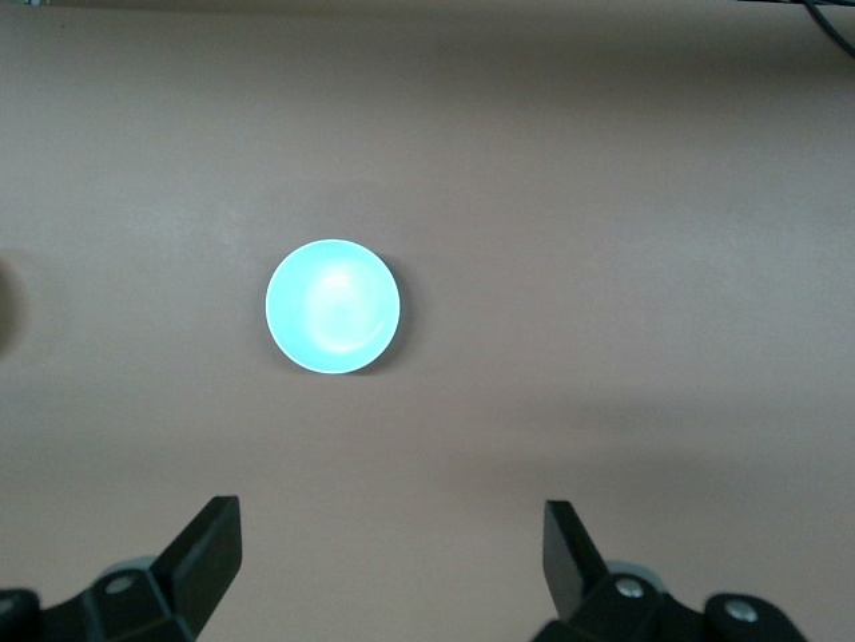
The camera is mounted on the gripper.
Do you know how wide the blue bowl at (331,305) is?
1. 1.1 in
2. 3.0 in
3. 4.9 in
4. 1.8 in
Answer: 3. 4.9 in
